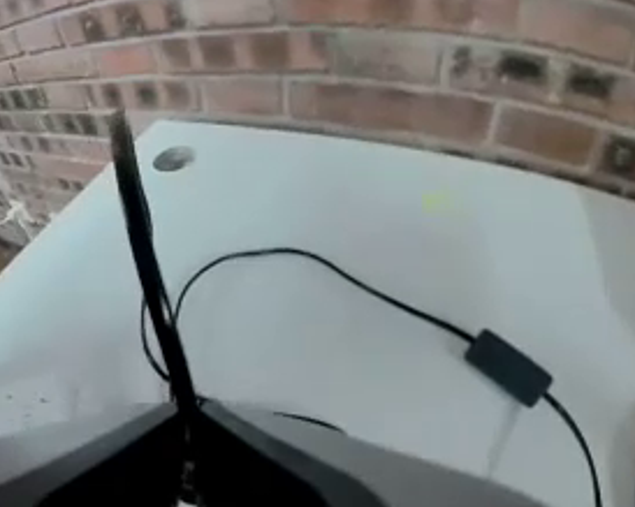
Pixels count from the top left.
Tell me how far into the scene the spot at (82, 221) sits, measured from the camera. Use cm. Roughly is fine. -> Estimated at 33 centimeters.
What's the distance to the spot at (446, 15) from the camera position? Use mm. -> The depth is 307 millimeters.
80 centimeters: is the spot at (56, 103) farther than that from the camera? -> no
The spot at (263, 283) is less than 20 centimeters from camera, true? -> no
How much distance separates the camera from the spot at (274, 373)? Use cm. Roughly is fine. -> Approximately 24 centimeters.
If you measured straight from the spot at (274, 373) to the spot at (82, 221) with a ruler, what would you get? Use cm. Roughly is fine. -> Roughly 28 centimeters in a straight line.
